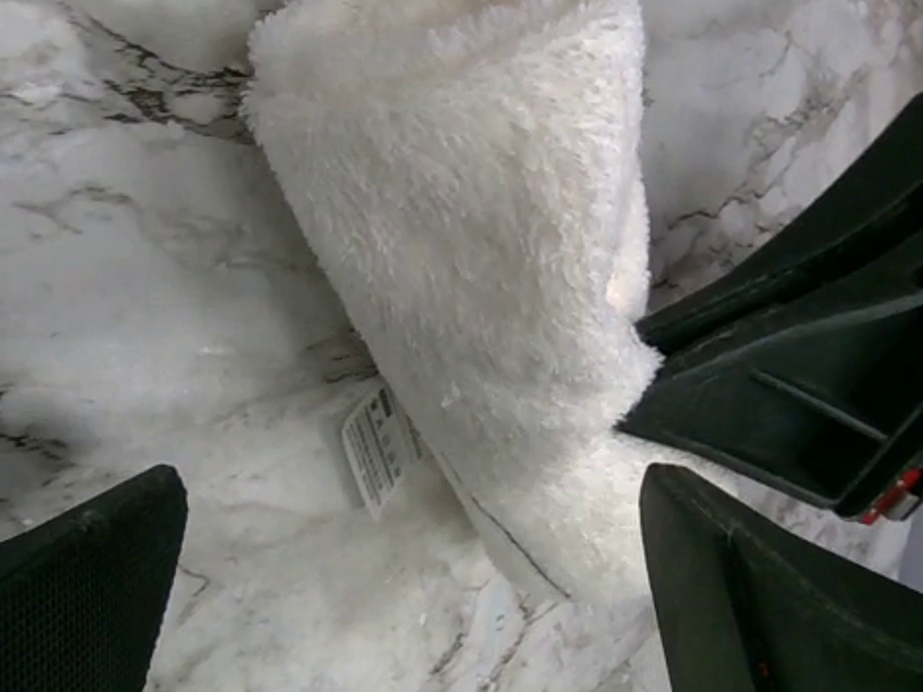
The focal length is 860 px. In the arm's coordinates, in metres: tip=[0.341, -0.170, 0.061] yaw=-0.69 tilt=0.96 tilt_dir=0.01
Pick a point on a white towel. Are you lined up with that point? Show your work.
White towel: pixel (447, 60)
Going straight down, the gripper lands at: (241, 414)
Offset right in the picture ≈ 0.006 m
Offset up in the picture ≈ 0.068 m
Picture right, in the arm's axes = (cos(yaw), sin(yaw)) = (cos(-0.69), sin(-0.69)) = (0.771, -0.637)
Picture up, in the arm's axes = (-sin(yaw), cos(yaw)) = (0.637, 0.771)
Move = offset right * picture right + offset up * picture up = 0.006 * (0.771, -0.637) + 0.068 * (0.637, 0.771) = (0.048, 0.049) m
New position = tip + move = (0.341, -0.170) + (0.048, 0.049) = (0.389, -0.121) m
Length of the move = sqrt(0.048^2 + 0.049^2) = 0.069 m
Lined up (within 0.02 m)? 0.069 >= 0.02, so no
